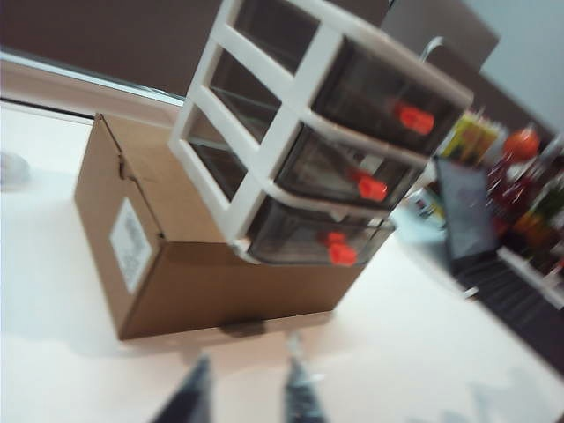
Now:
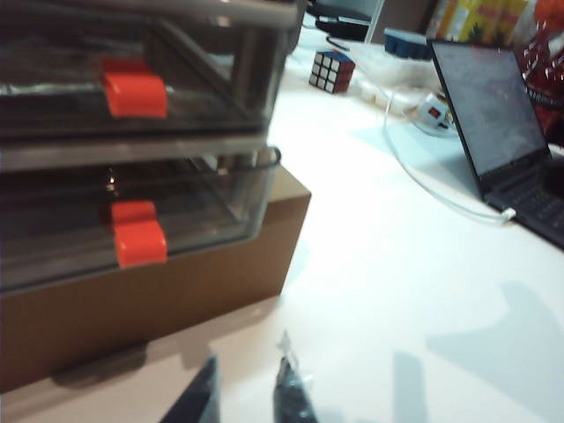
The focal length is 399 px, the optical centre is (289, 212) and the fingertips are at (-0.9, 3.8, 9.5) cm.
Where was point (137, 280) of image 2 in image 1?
[278, 277]
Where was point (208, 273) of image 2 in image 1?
[311, 283]
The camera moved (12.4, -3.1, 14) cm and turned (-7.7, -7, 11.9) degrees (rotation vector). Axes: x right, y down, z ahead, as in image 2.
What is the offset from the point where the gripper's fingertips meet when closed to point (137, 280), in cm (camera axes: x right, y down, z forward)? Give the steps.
Same point in image 1: (278, 277)
Lens distortion: small
With the camera's turn undone = (278, 277) rotated by (7.7, 7, -11.9) degrees = (334, 219)
Disparity in x = 334 − 137 = 197 px
Pixels from centre = 334 − 289 = 45 px
Depth = (focal length × move right − pixels from centre × move ahead) ÷ disparity = (399 × 12.4 − 45 × 14) ÷ 197 = (4947.6 − 630) ÷ 197 = 4317.6 ÷ 197 = 21.9 cm
Right of the camera = (x − centre x) × depth ÷ focal length = (137 − 289) × 21.9 ÷ 399 = -8.3 cm
Down from the camera = (y − centre y) × depth ÷ focal length = (280 − 212) × 21.9 ÷ 399 = 3.7 cm
From the fingertips = (right, down, depth) − fingertips = (-8.3, 3.7, 21.9) − (-0.9, 3.8, 9.5) = (-7.4, -0.1, 12.4) cm
Would closing now pinch that exact spot? no
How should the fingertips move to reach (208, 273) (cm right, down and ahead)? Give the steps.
Same point in image 1: (311, 283)
Lens distortion: small
With the camera's turn undone = (311, 283) rotated by (7.7, 7, -11.9) degrees = (368, 219)
Disparity in x = 368 − 208 = 160 px
Pixels from centre = 368 − 289 = 79 px
Depth = (focal length × move right − pixels from centre × move ahead) ÷ disparity = (399 × 12.4 − 79 × 14) ÷ 160 = (4947.6 − 1106) ÷ 160 = 3841.6 ÷ 160 = 24.0 cm
Right of the camera = (x − centre x) × depth ÷ focal length = (208 − 289) × 24.0 ÷ 399 = -4.9 cm
Down from the camera = (y − centre y) × depth ÷ focal length = (273 − 212) × 24.0 ÷ 399 = 3.7 cm
From the fingertips = (right, down, depth) − fingertips = (-4.9, 3.7, 24.0) − (-0.9, 3.8, 9.5) = (-4.0, -0.1, 14.5) cm
Would closing now pinch that exact spot? no
